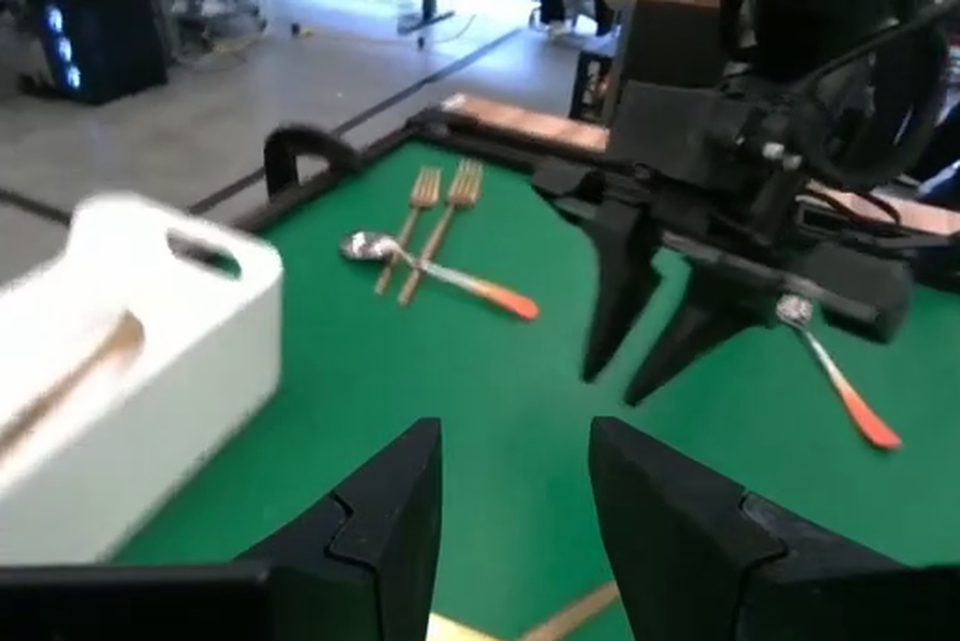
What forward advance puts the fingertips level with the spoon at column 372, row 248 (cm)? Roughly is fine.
Roughly 37 centimetres
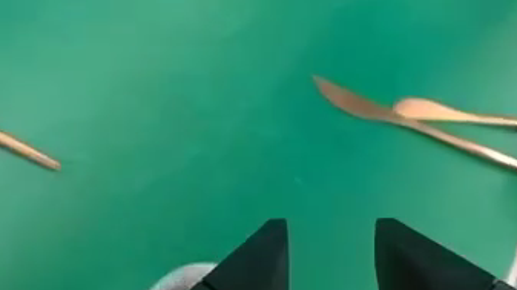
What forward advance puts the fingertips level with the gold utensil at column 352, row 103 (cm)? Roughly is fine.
Roughly 23 centimetres
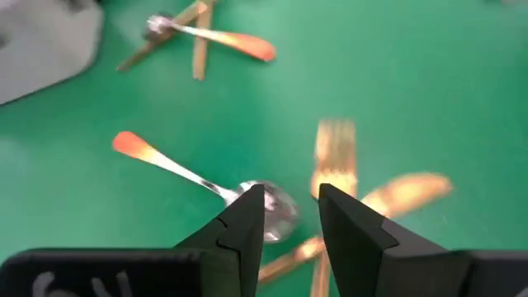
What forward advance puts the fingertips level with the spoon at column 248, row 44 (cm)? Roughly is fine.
Roughly 16 centimetres
